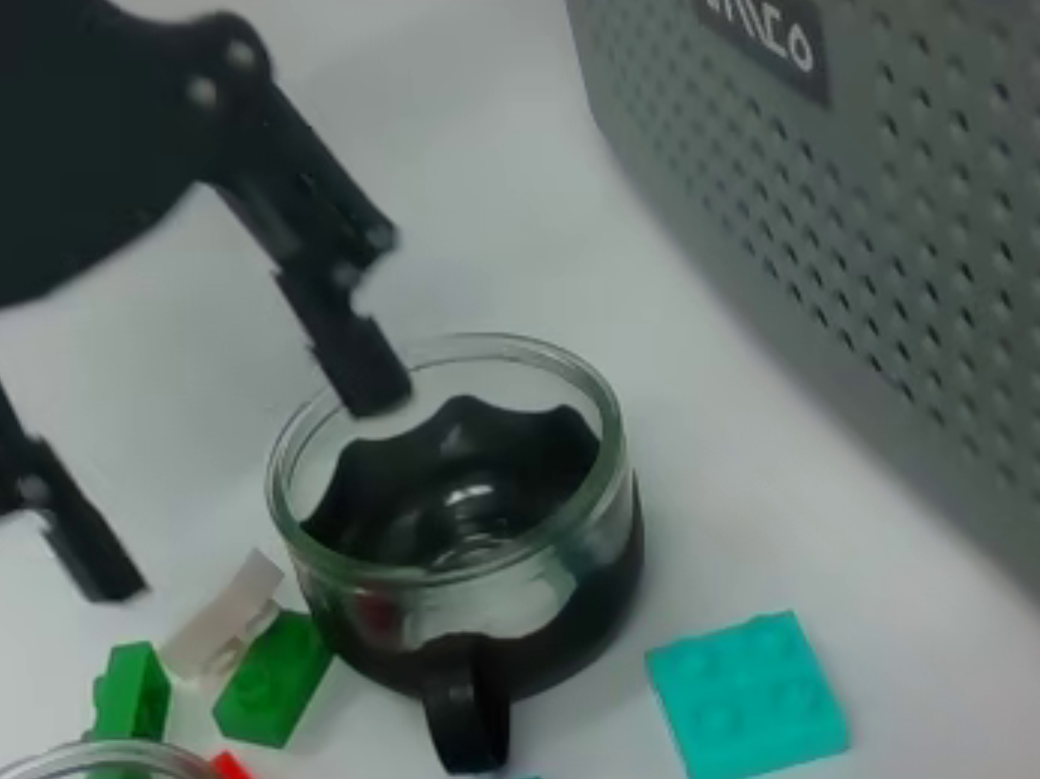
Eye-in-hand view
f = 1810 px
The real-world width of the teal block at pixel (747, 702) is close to 3.1 centimeters.
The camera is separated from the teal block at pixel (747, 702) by 36.2 centimeters.
